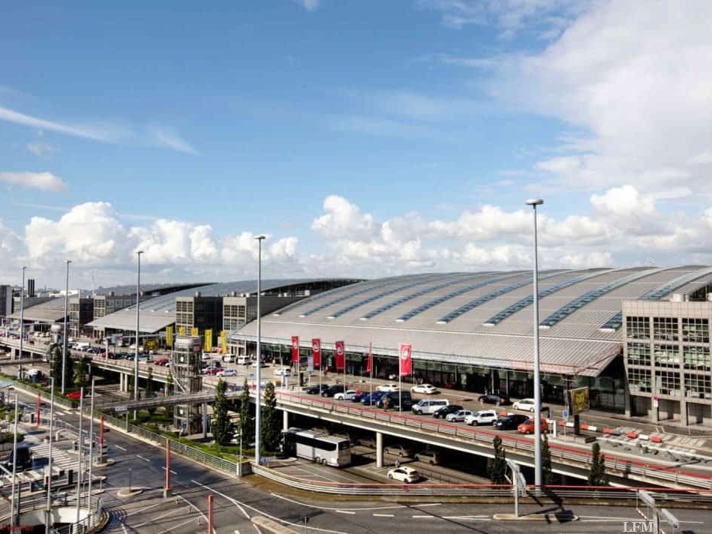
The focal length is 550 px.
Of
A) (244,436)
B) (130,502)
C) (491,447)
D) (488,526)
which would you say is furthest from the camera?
(244,436)

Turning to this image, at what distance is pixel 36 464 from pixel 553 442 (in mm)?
44318

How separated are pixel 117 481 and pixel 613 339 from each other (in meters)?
50.9

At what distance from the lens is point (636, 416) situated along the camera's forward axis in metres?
56.3

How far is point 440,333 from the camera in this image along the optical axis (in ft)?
250

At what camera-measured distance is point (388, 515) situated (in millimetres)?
31159

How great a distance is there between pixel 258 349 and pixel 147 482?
1284cm

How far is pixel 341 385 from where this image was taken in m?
73.0

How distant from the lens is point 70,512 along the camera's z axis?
3454 cm

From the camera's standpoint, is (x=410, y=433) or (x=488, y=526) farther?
(x=410, y=433)

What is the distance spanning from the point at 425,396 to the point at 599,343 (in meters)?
21.1

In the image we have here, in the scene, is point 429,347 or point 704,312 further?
point 429,347

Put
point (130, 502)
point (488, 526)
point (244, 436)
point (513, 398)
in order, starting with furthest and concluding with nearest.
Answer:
point (513, 398) → point (244, 436) → point (130, 502) → point (488, 526)

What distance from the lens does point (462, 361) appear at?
6804 centimetres

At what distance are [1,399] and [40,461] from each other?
34.8 meters

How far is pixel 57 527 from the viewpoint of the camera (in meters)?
34.4

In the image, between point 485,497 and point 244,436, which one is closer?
point 485,497

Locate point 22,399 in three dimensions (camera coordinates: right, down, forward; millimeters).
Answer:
(-48686, 19349, 78709)

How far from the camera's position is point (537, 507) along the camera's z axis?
101 ft

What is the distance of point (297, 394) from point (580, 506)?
39575 mm

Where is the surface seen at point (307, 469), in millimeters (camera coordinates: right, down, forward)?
(-4239, 17620, 47429)

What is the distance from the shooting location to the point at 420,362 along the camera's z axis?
7675 cm

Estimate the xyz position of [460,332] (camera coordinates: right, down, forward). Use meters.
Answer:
(14.03, 8.88, 74.25)
